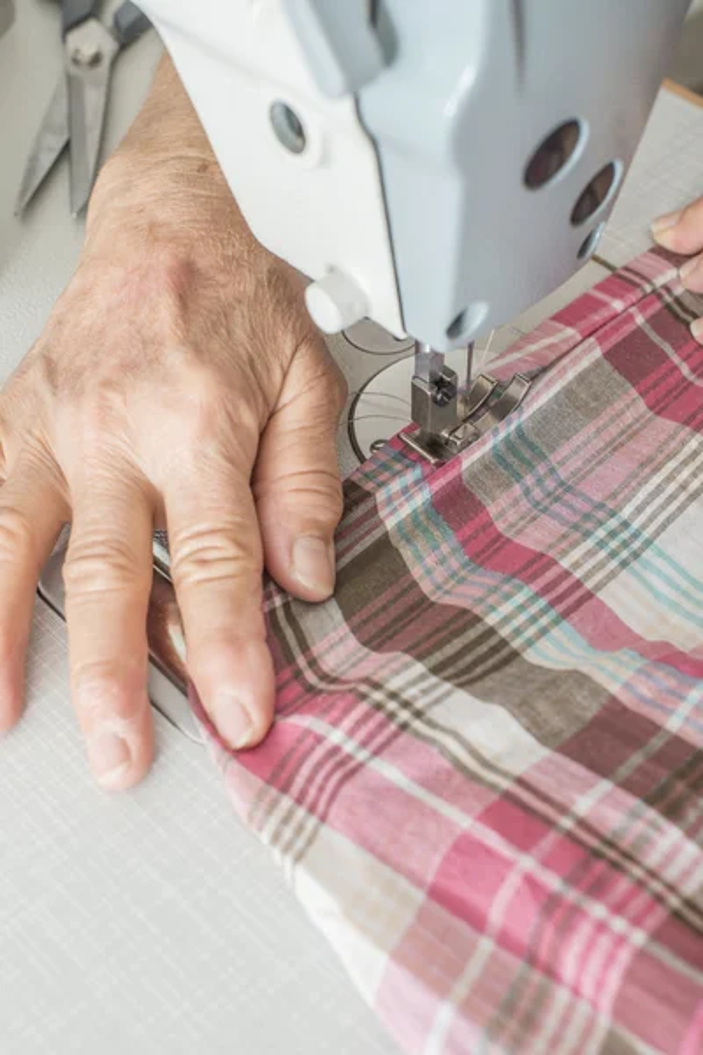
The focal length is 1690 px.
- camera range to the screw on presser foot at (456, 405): 15.0 in.
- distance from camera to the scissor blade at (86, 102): 19.9 in.
